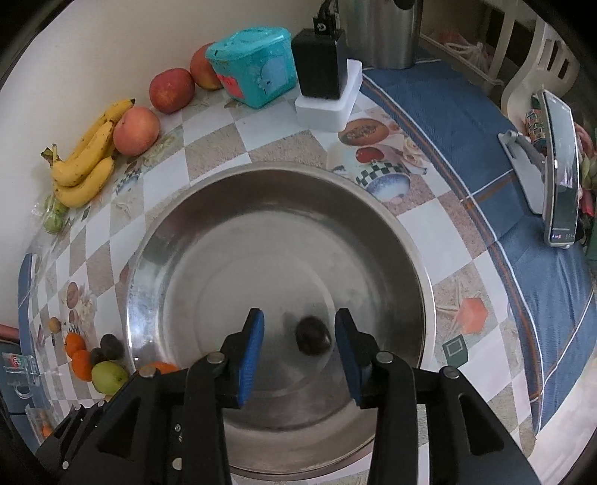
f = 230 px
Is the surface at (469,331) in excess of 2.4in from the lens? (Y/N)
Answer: Y.
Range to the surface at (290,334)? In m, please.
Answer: Somewhere near 0.161m.
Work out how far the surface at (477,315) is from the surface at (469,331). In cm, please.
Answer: About 1.5cm, straight-line.
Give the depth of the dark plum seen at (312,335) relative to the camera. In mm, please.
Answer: Estimated at 153mm.
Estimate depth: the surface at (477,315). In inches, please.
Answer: It's roughly 5.4in from the lens.
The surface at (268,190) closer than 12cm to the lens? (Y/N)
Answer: N.
